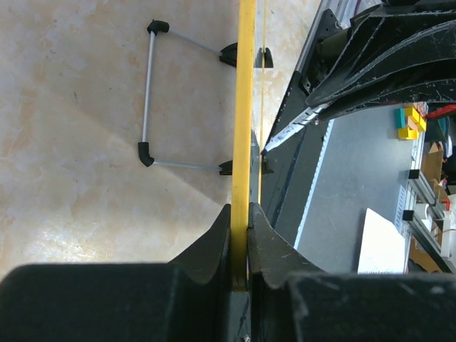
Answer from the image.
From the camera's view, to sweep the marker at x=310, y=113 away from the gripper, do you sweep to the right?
yes
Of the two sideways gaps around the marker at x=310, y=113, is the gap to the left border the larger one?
yes
